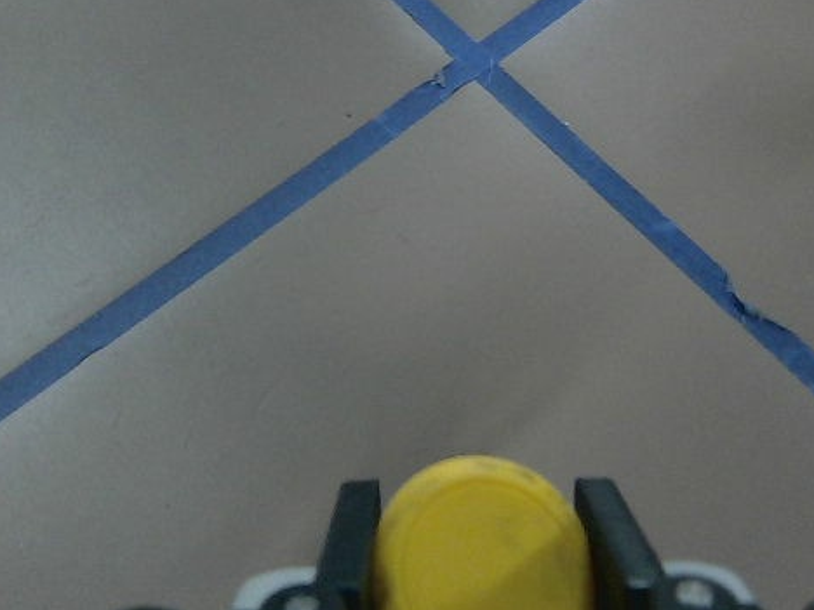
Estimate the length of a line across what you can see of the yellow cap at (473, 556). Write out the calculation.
Physical size: about 3.4 cm
Endpoints: (374, 556), (587, 556)
Apparent size = 587 - 374 = 213 px
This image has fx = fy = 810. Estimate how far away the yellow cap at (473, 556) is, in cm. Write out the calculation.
Depth = focal length * physical size / apparent size = 810 * 3.4 / 213 = 12.9 cm
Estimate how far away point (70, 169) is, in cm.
24.8
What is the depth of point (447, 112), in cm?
26.0
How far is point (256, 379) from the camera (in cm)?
22.3
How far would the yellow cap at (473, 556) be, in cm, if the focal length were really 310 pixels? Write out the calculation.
Depth = focal length * physical size / apparent size = 310 * 3.4 / 213 = 4.9 cm
